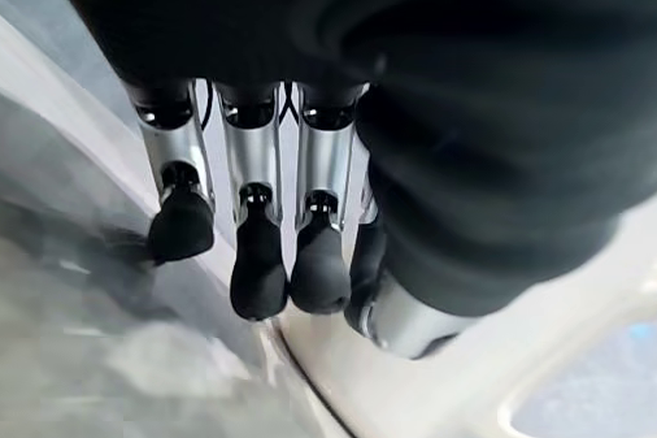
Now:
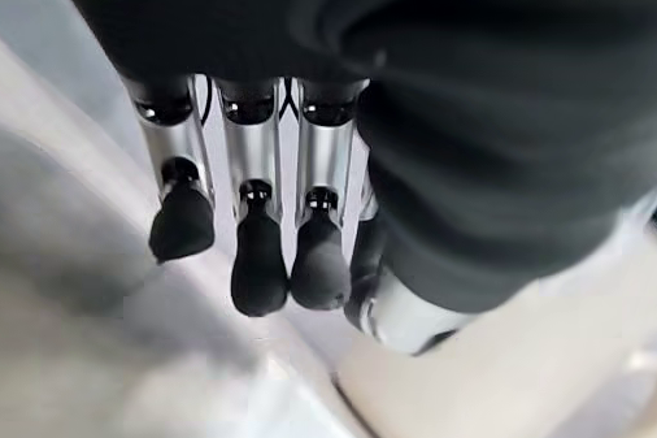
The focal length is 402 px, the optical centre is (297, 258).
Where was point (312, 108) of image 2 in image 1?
on the gripper
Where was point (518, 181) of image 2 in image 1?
on the gripper
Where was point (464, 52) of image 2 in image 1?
on the gripper
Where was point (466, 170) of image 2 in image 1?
on the gripper
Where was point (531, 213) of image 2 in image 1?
on the gripper
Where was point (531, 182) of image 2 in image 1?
on the gripper
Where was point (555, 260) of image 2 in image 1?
on the gripper
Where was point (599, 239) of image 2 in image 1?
on the gripper
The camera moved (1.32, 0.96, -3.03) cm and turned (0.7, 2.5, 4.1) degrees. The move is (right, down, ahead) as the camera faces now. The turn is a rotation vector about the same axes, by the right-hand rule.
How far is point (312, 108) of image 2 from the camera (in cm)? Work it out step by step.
Same point in image 1: it moves with the camera, so can't triangulate
Depth by eye: about 11.6 cm
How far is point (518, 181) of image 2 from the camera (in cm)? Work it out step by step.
Same point in image 1: it moves with the camera, so can't triangulate
Depth by eye: about 6.1 cm
